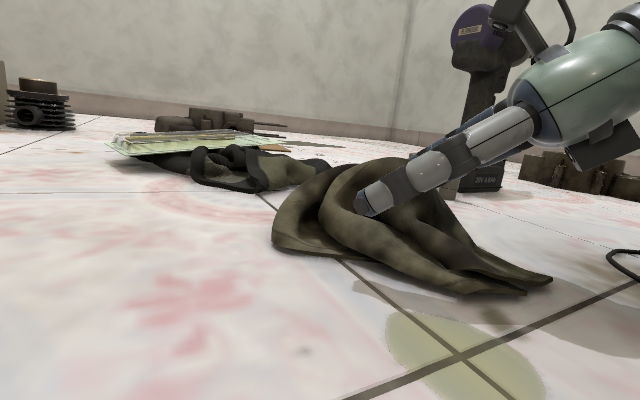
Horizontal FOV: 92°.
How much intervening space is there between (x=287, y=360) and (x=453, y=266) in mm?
123

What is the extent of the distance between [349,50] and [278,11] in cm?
51.0

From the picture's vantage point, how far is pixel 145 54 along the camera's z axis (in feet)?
4.995

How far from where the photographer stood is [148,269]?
184 millimetres

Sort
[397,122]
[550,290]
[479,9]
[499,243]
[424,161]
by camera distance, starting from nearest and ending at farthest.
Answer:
[424,161], [550,290], [499,243], [479,9], [397,122]

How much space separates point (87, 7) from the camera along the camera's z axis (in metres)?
1.379

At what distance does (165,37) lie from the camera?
1.542 metres

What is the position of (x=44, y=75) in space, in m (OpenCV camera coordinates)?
(-1.210, -0.547, 1.372)

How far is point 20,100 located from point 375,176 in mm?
888

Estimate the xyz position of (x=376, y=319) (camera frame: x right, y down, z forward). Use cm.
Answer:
(2.9, 6.2, 16.2)

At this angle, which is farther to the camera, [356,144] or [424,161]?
[356,144]

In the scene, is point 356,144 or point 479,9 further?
point 356,144

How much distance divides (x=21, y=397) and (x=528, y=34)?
0.299 meters

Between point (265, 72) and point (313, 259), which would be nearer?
point (313, 259)

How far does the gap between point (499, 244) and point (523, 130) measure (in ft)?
0.537

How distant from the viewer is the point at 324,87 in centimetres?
201.1

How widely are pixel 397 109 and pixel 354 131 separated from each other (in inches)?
15.13

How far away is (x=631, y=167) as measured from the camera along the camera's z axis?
118.8cm

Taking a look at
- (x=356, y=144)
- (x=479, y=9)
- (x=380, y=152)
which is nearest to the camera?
(x=479, y=9)

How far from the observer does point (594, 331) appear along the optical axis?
17.3 cm

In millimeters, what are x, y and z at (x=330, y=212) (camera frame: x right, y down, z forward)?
(8, 9, 232)

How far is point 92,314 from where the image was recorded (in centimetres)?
14.1

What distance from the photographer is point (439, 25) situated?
1.951 meters
